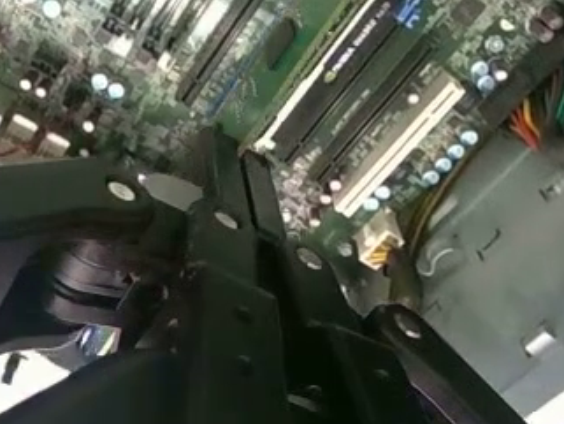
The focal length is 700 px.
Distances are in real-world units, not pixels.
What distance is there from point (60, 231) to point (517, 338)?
0.232 metres

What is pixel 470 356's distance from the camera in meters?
0.307

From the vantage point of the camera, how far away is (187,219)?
126mm

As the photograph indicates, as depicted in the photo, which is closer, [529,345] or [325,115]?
[529,345]

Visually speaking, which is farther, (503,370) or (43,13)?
(43,13)

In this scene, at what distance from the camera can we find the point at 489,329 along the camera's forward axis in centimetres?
30.5

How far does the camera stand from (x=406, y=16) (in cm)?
31.5

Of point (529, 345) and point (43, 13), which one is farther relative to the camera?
point (43, 13)

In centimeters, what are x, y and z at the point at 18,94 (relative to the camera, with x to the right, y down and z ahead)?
(-13.2, -5.9, 33.5)

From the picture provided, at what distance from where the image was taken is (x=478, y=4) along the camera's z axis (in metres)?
0.327

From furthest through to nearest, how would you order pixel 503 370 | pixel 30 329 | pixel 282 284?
pixel 503 370
pixel 282 284
pixel 30 329

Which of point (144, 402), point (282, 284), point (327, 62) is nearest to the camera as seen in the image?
point (144, 402)

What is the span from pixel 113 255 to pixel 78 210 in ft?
0.040

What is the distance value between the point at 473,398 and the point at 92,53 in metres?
0.267

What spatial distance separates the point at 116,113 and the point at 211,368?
28.4 cm

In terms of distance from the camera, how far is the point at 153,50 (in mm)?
326

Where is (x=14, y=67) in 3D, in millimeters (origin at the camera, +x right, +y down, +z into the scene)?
(-132, -72, 330)

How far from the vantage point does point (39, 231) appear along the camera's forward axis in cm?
9.6

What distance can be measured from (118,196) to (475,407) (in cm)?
6.6

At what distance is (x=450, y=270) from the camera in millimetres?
346

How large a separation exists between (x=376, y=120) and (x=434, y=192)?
0.180 feet

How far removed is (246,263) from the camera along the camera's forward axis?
0.381ft

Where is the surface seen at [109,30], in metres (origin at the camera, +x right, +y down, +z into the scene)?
(-0.081, -0.085, 0.318)
